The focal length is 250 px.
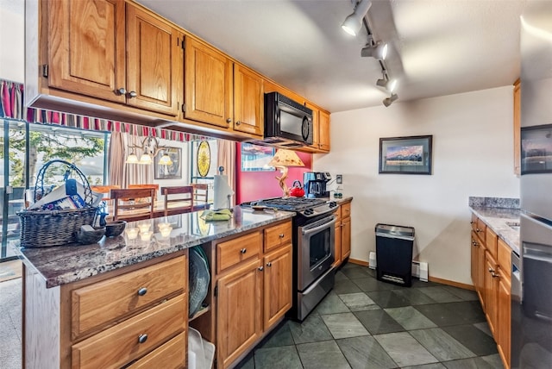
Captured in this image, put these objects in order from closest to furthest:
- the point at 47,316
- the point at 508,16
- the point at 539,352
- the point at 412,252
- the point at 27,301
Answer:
the point at 539,352 → the point at 47,316 → the point at 27,301 → the point at 508,16 → the point at 412,252

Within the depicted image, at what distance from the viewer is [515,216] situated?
2.14m

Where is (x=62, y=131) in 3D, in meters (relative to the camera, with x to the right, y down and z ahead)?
(-3.51, -0.87, 4.04)

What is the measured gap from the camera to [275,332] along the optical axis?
6.61 ft

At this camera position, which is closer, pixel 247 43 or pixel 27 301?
pixel 27 301

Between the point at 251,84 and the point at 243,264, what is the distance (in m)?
1.55

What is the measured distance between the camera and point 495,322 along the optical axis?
1.73m

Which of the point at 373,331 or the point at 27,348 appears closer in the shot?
the point at 27,348

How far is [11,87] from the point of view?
337 cm

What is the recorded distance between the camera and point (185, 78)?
5.43 ft

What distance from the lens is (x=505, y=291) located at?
58.4 inches

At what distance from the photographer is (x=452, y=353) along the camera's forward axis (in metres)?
1.79

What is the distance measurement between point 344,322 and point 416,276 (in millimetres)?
1498

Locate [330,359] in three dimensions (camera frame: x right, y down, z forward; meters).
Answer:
(0.38, 1.23, 1.72)

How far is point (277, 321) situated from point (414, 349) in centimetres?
104

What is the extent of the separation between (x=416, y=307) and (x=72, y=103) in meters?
3.14

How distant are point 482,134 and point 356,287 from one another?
87.9 inches

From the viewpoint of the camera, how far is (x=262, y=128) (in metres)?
2.36

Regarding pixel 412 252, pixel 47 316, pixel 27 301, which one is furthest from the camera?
pixel 412 252

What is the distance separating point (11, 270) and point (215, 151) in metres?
3.84

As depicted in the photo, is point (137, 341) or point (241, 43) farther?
point (241, 43)

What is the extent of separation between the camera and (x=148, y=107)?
4.81 feet

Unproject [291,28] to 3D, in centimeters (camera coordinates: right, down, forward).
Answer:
(10, -102, 159)
